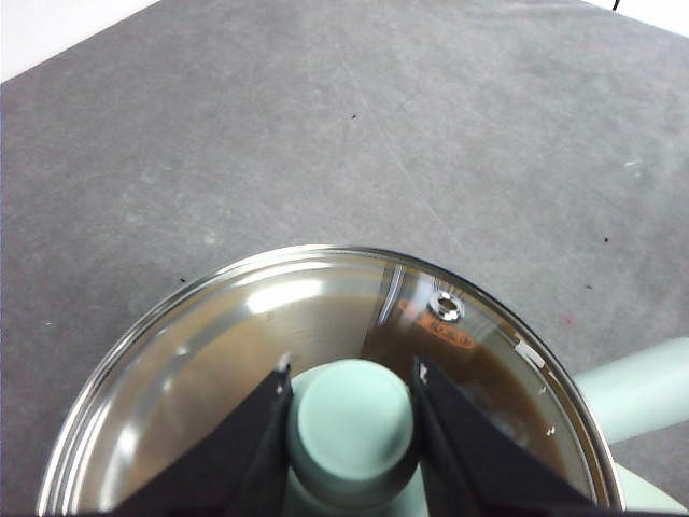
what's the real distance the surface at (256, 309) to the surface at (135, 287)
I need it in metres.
0.202 metres
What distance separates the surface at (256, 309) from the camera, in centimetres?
17.0 centimetres
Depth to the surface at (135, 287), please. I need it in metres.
0.336 metres
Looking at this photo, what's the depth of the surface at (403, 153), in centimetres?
43.4 centimetres
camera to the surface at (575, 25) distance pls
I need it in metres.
0.579 metres
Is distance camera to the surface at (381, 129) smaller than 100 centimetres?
Yes
